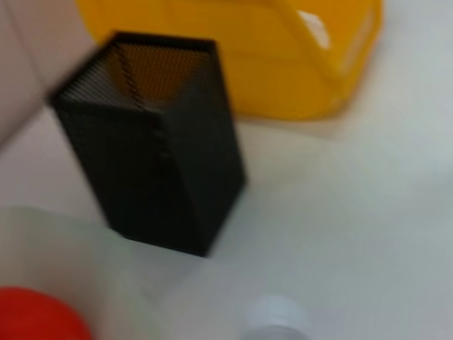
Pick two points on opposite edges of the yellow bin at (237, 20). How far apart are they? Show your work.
True size ≈ 23.7 cm
Edges: (84, 20), (381, 20)
Size in pixels = 381 − 84 = 297 px
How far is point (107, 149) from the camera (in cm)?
31.1
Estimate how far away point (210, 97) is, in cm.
32.1
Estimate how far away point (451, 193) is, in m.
0.36
